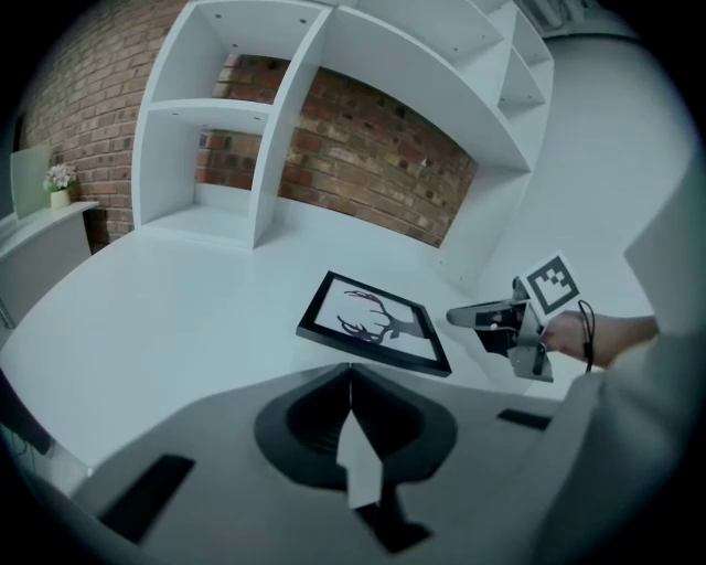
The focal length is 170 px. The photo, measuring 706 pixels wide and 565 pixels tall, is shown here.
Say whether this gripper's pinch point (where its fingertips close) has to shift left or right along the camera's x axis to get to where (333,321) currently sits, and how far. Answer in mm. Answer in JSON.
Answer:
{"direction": "left", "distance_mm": 30}

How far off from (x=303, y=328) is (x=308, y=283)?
10.9 cm

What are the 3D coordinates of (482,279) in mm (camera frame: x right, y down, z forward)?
(473, -11, 512)

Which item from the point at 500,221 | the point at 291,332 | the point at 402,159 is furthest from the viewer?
the point at 402,159

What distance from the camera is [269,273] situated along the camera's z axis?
25.6cm

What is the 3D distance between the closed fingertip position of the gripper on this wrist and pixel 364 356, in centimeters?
7.9

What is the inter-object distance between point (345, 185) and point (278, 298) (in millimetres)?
506

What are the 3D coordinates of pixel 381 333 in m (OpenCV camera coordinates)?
(0.039, 0.068, 0.215)

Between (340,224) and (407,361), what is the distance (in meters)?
0.469

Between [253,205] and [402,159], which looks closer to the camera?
[253,205]

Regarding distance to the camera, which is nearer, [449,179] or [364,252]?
[364,252]

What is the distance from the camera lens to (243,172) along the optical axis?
43.5 centimetres

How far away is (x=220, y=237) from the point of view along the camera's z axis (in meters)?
0.268

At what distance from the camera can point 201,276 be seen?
189 mm

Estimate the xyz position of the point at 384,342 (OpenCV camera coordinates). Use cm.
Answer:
(4.1, 7.6, 20.2)

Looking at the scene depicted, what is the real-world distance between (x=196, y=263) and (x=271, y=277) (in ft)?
0.416

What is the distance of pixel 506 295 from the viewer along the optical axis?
0.430 metres

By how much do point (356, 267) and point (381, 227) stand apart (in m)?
0.266

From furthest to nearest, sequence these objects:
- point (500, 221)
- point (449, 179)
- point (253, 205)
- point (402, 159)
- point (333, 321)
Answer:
point (449, 179), point (402, 159), point (500, 221), point (253, 205), point (333, 321)

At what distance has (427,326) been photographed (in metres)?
0.265

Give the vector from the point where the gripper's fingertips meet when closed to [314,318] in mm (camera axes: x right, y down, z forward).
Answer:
(-52, -11, 85)

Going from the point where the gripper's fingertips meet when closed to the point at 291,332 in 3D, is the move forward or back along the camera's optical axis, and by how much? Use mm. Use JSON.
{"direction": "forward", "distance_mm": 69}

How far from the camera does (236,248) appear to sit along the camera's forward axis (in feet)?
0.912

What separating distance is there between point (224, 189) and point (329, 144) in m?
0.361

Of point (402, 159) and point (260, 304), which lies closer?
point (260, 304)

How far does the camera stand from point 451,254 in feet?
2.120

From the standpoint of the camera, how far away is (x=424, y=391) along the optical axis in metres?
0.063
